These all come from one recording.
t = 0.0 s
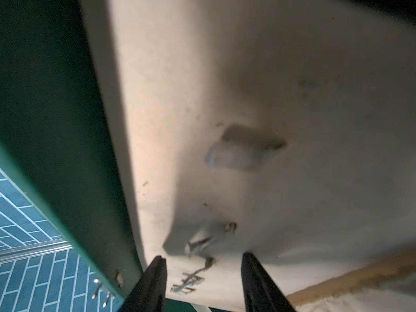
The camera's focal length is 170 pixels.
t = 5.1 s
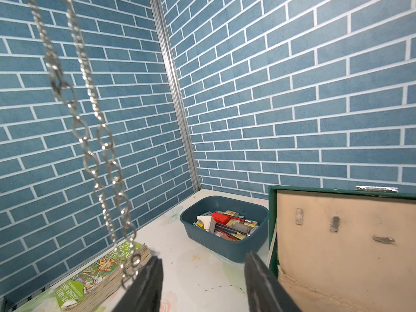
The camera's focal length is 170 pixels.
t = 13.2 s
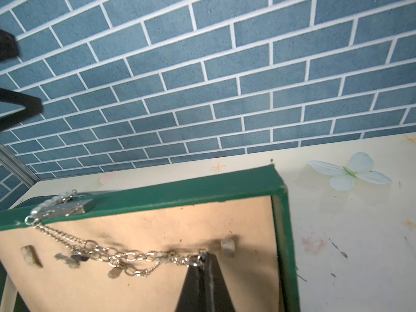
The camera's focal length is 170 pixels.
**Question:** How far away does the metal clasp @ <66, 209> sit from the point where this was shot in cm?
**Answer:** 10.8

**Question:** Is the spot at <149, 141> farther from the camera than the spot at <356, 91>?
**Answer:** yes

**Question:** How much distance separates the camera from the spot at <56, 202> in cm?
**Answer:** 11.9

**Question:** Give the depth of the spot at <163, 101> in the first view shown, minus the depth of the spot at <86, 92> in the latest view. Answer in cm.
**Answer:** -36.3

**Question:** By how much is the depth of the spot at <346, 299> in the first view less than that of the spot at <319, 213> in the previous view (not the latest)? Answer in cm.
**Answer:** 13.7

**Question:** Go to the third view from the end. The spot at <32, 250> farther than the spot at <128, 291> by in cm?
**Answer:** 50.4

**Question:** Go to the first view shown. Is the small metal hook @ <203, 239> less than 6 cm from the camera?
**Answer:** no

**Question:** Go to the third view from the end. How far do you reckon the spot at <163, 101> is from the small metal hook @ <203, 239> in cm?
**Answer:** 6.7

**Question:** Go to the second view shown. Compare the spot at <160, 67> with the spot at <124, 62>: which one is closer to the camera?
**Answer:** spot at <124, 62>

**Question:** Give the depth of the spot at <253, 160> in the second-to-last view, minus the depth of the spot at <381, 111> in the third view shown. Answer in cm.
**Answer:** 31.1

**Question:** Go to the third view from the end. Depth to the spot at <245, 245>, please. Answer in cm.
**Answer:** 8.7

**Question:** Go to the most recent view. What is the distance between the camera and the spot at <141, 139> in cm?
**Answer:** 47.6

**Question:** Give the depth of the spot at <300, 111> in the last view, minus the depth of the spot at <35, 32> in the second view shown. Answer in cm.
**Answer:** -10.1

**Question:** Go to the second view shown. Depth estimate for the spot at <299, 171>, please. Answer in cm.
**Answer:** 57.8

